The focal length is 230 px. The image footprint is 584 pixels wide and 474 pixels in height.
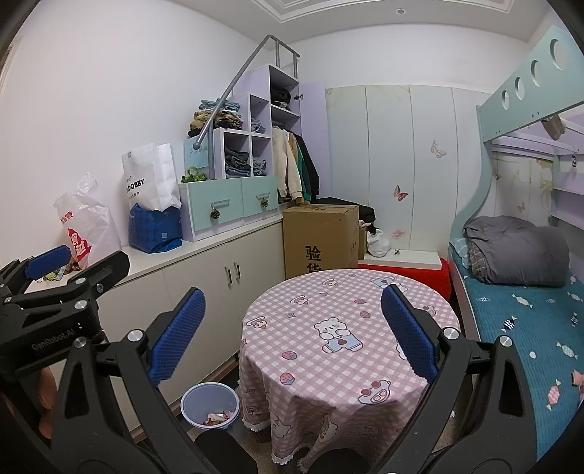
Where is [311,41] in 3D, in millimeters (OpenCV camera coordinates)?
(186, -1938, 1788)

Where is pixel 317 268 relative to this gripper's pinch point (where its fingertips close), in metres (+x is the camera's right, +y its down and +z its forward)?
(0.154, 0.259, 1.344)

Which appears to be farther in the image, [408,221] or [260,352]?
[408,221]

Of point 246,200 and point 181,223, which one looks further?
point 246,200

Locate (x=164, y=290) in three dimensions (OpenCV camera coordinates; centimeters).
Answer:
(-52.6, 26.8, 78.3)

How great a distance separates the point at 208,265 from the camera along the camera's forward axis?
3.290 ft

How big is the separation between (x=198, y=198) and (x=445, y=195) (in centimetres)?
183.2

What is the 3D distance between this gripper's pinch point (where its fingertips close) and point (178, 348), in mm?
75

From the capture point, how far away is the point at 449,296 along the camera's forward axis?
53.74 inches

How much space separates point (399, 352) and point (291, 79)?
210.0 centimetres

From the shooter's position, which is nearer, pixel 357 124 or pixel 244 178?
pixel 244 178

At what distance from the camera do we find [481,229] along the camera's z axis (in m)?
1.239

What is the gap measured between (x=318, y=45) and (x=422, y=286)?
92.74 inches

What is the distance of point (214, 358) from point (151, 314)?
498mm

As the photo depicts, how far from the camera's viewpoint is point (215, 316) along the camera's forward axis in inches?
40.97

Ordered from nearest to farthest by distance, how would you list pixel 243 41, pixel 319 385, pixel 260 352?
1. pixel 319 385
2. pixel 260 352
3. pixel 243 41

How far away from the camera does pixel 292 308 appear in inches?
23.43

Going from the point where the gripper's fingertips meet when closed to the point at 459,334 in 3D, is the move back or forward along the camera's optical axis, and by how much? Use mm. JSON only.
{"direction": "back", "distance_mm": 67}

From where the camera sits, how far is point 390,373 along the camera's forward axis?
0.328 m

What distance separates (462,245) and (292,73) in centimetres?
222.7

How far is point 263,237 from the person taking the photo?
1.381 meters

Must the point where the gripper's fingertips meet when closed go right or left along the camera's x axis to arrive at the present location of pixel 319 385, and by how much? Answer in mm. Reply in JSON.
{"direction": "right", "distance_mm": 46}

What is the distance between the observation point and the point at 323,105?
6.003 ft

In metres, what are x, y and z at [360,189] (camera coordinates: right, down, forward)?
(0.596, -0.315, 1.925)

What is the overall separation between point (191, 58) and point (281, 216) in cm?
142.0

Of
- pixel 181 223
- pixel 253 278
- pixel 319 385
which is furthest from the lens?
pixel 253 278

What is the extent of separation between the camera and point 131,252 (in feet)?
3.004
